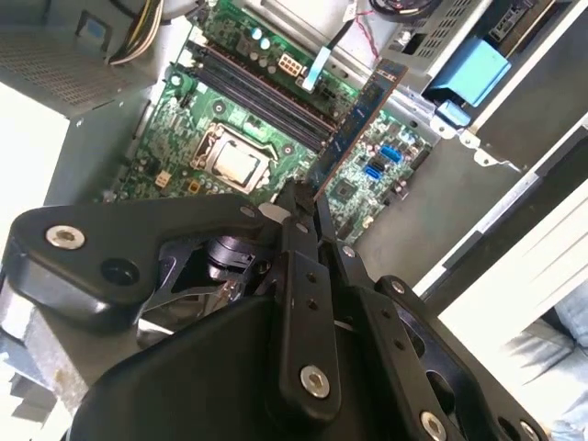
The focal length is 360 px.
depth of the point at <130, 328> About 2.7 in
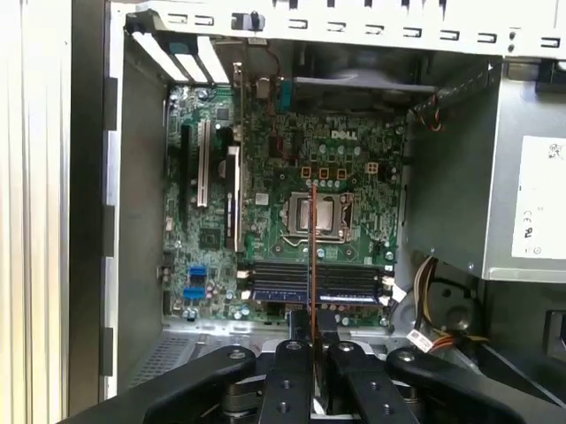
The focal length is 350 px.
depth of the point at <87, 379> About 8.5 in
